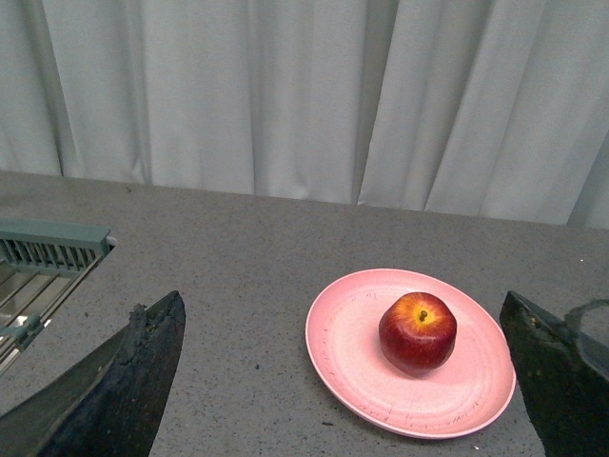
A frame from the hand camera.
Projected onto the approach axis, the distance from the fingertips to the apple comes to 20 centimeters.
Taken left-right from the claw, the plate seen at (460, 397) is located 15 centimeters right.
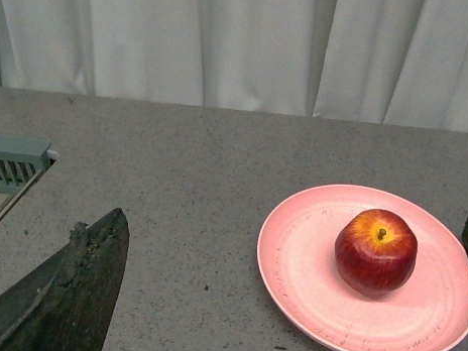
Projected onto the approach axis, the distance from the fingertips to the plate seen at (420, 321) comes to 17 centimeters.
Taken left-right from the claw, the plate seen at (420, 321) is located 15 centimeters right.
